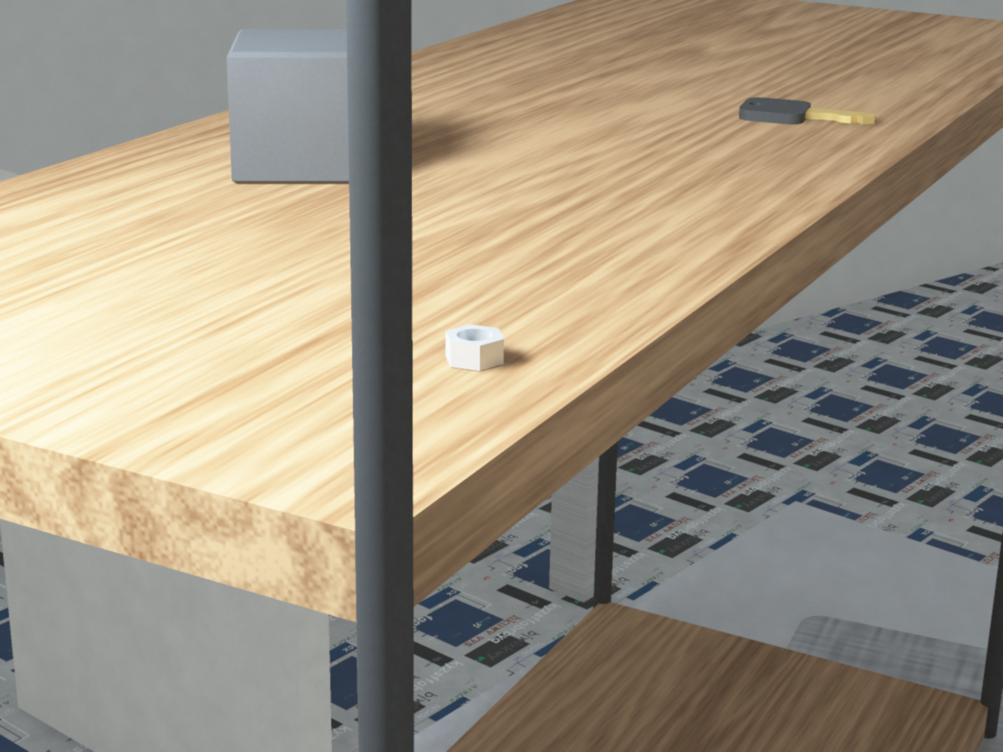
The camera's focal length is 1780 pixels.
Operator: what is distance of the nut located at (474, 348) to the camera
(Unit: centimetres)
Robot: Somewhere near 31.3 centimeters.
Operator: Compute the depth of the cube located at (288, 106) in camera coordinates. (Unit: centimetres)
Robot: It's roughly 42.2 centimeters from the lens.
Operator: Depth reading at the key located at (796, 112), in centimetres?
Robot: Approximately 49.7 centimeters.
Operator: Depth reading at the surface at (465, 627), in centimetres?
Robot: 268.1 centimeters or so.
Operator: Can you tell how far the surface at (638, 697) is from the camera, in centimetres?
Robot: Close to 75.0 centimeters.
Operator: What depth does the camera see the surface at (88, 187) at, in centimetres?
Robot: 42.4 centimeters or so.
